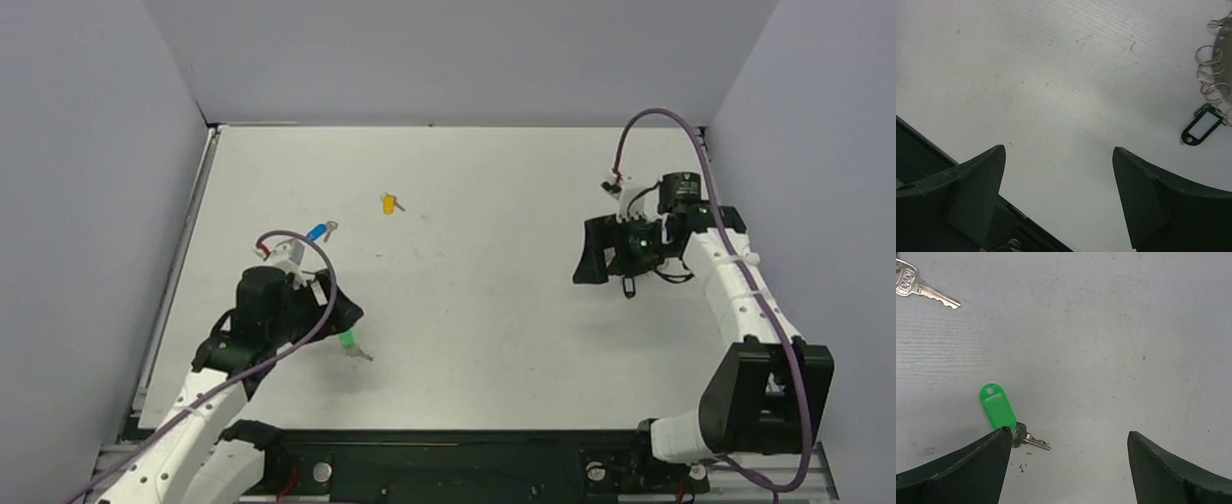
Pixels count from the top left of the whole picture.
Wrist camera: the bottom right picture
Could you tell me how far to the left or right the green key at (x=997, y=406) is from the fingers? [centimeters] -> Best guess: 6.7 centimeters left.
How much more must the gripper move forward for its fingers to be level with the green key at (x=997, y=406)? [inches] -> Around 2.4 inches forward.
